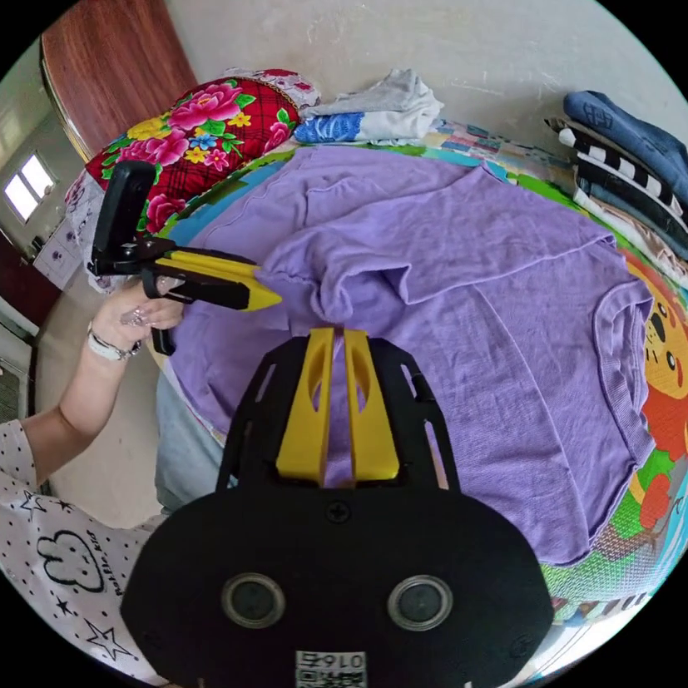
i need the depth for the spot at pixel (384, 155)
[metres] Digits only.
0.530
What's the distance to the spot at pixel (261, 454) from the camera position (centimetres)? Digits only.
6.3
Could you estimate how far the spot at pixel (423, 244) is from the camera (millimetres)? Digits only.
334
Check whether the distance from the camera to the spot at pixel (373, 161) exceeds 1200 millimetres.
nope
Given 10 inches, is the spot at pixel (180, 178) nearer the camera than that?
nope
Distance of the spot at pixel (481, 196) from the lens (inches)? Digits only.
15.1
